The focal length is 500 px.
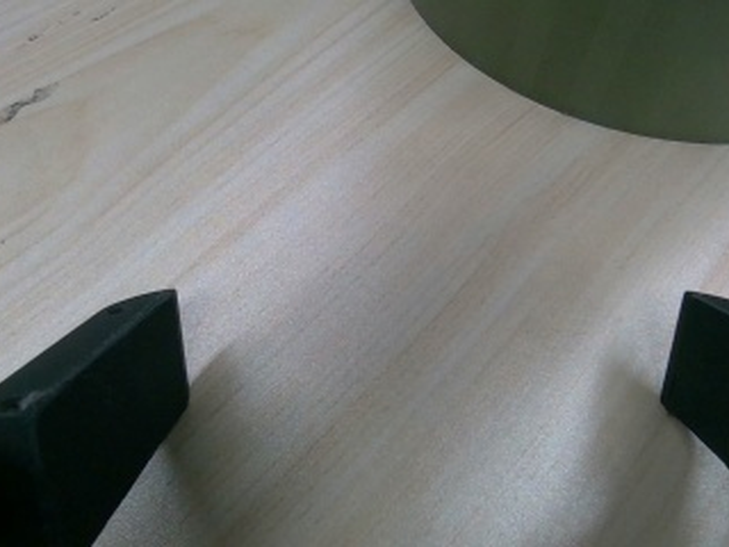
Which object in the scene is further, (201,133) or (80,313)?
(201,133)

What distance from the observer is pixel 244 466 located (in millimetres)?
92

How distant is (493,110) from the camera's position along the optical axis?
0.426ft

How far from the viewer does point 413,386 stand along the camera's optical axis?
3.84 inches

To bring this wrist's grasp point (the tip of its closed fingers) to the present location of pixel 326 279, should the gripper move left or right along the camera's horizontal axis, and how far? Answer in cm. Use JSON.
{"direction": "left", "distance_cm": 2.1}

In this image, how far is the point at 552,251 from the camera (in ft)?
0.36

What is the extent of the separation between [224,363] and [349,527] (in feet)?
0.13

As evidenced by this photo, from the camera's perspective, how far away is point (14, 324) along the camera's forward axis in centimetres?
10.6

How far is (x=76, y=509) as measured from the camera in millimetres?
60

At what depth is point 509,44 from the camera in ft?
0.40

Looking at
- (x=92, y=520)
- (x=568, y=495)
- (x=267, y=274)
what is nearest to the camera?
(x=92, y=520)

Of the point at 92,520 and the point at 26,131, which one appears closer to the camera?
the point at 92,520

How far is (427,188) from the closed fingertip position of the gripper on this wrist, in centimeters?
2.9

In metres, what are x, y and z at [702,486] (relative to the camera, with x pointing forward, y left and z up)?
(0.087, -0.062, -0.039)

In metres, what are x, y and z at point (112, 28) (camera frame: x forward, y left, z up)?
(0.148, 0.074, 0.072)

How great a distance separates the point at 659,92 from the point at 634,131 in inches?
0.56

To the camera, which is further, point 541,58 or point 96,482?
point 541,58

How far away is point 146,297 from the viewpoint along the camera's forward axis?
8.1 centimetres

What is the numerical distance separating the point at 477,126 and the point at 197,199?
7.3 cm

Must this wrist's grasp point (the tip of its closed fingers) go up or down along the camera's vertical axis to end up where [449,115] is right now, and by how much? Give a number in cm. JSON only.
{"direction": "up", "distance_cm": 4.9}

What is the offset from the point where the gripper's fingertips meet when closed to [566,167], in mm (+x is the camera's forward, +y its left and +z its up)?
(8, -37, 34)

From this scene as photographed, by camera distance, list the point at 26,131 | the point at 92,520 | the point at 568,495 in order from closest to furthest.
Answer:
the point at 92,520 < the point at 568,495 < the point at 26,131

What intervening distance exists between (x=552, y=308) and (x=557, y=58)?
6.0 centimetres

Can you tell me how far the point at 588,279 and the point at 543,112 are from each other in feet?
0.16

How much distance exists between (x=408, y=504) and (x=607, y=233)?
7.4 centimetres

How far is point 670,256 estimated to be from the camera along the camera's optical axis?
10.9 cm

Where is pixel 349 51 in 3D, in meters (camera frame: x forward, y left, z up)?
(0.141, 0.004, 0.063)
